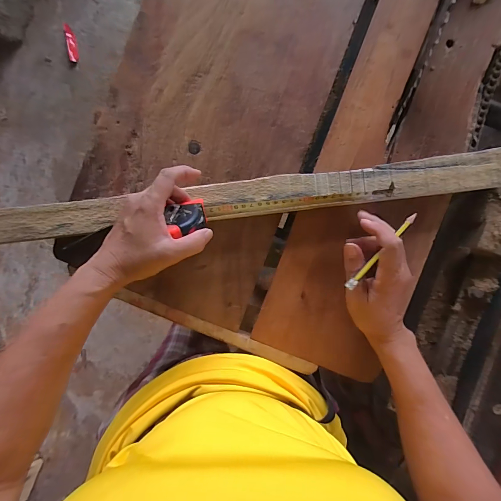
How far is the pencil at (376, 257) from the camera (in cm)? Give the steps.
Opposite edges: (417, 214), (346, 288)
Real size across the view: about 10.9 cm
Apparent size = sqrt((417 - 346)^2 + (288 - 214)^2) = 103 px
Focal length: about 310 px
Distance = focal length * real size / apparent size = 310 * 10.9 / 103 = 32.8 cm
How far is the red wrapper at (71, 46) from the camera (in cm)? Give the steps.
Opposite edges: (67, 24), (75, 64)
Real size across the view: about 17.2 cm
Apparent size = sqrt((75 - 67)^2 + (64 - 24)^2) = 41 px
Distance = focal length * real size / apparent size = 310 * 17.2 / 41 = 130.0 cm
